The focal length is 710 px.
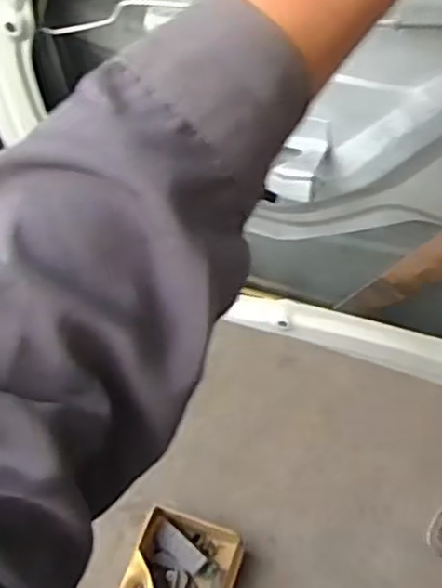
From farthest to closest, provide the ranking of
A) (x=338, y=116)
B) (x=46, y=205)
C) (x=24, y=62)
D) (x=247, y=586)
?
(x=247, y=586)
(x=24, y=62)
(x=338, y=116)
(x=46, y=205)

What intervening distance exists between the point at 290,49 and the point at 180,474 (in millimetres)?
1437

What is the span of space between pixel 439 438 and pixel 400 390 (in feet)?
0.42

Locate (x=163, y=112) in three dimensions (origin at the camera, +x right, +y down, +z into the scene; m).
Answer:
(-0.019, -0.061, 0.235)

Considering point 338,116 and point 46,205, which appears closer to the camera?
point 46,205

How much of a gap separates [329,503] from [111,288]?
1423mm

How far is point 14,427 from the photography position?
211mm

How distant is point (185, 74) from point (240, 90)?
0.02m

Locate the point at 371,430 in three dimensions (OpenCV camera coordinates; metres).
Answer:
(0.332, 0.301, 1.593)

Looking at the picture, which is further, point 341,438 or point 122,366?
point 341,438

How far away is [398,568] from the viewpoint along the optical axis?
4.871ft

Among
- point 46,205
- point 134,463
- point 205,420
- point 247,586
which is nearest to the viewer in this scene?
point 46,205

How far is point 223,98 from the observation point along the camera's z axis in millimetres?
241

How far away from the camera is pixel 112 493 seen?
11.30 inches

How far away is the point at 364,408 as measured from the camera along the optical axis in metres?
1.60

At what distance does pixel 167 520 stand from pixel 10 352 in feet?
4.43

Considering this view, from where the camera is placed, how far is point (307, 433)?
5.360 feet

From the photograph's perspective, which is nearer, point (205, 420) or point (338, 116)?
point (338, 116)

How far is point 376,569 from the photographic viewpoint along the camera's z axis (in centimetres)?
148.8

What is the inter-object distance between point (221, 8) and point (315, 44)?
0.04 meters

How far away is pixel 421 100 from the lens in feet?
1.43

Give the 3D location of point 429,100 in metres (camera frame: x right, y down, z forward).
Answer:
(0.128, -0.119, 0.435)

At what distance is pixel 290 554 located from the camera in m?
1.52
